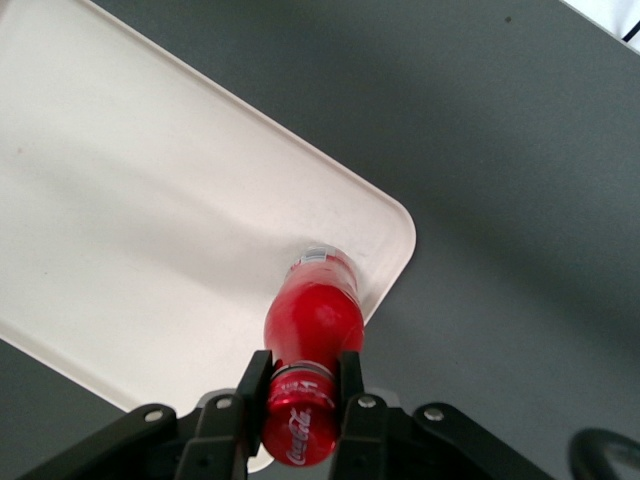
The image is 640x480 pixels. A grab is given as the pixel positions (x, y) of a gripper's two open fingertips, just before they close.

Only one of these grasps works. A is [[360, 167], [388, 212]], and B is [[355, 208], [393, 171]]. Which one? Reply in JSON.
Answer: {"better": "B", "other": "slips"}

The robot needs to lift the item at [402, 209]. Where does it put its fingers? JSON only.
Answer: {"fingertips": [[363, 200], [374, 172]]}

